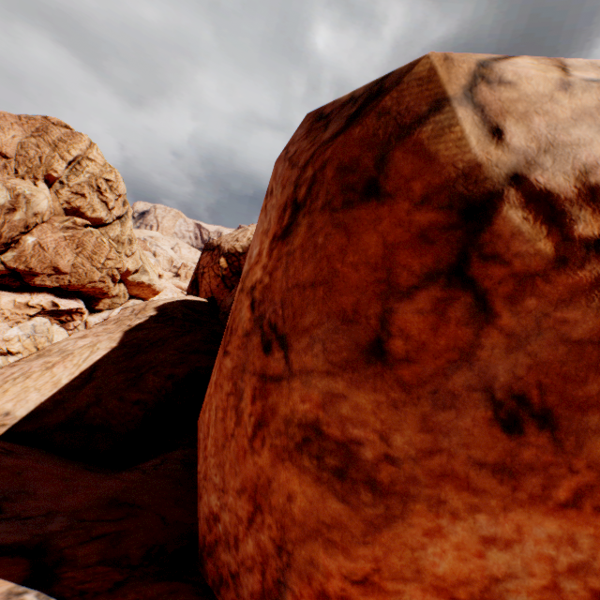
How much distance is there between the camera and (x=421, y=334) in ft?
7.47

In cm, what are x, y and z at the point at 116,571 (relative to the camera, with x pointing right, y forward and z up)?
(-273, 447, -404)

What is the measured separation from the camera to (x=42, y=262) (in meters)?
38.8

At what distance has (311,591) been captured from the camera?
115 inches

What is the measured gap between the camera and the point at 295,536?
298 cm

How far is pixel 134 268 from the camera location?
167ft

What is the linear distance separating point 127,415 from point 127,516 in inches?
212

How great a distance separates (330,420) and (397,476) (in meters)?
0.69

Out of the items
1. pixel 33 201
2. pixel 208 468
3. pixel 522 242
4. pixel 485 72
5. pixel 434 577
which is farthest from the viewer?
pixel 33 201

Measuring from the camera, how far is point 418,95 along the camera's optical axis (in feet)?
7.69

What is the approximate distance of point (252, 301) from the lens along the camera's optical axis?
375 cm

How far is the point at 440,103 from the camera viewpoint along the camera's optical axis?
226 centimetres

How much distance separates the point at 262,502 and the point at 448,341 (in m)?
2.91

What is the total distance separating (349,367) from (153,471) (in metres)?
8.16

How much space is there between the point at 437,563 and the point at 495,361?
182 centimetres

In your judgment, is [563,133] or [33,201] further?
[33,201]

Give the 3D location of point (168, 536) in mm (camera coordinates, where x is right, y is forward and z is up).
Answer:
(-2487, 5664, -4469)

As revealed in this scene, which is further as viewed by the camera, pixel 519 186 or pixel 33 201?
pixel 33 201

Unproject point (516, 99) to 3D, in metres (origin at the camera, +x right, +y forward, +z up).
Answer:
(1.62, 2.24, 1.50)

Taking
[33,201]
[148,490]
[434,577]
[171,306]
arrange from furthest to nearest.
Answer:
[33,201] > [171,306] > [148,490] > [434,577]

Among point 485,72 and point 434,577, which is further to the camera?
point 434,577

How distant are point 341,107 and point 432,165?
1.47 metres

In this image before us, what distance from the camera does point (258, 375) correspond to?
362 cm
